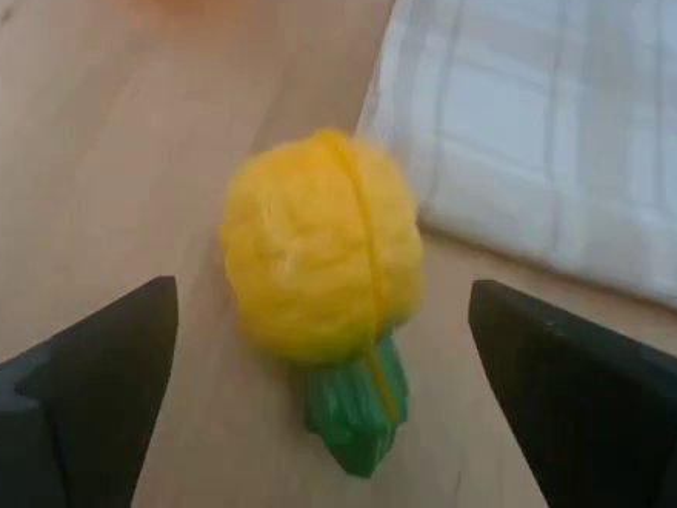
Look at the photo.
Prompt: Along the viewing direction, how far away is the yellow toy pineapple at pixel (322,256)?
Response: Measured from the camera, the yellow toy pineapple at pixel (322,256) is 10.7 cm away.

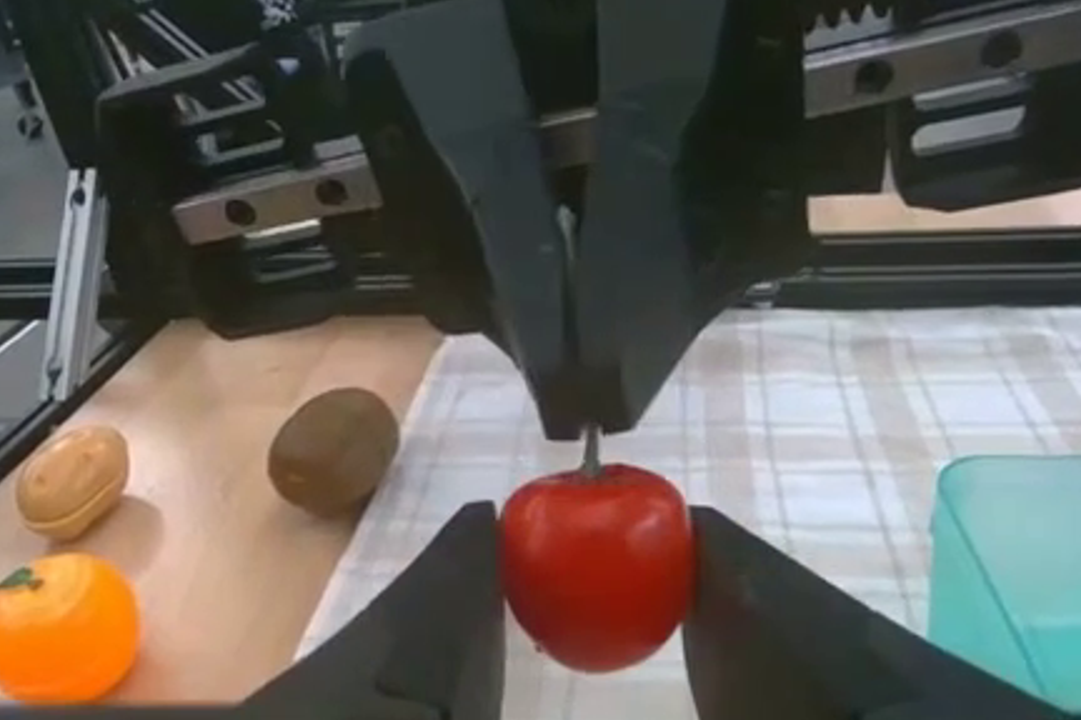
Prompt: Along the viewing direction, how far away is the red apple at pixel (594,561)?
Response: Measured from the camera, the red apple at pixel (594,561) is 8.9 cm away.

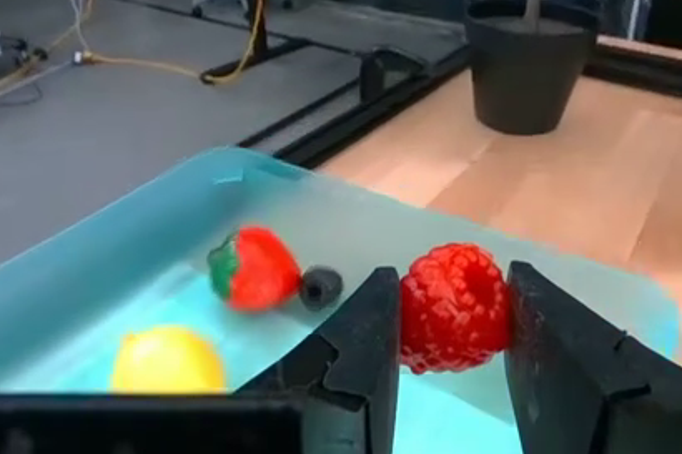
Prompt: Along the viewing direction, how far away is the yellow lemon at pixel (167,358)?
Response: Measured from the camera, the yellow lemon at pixel (167,358) is 21.8 cm away.

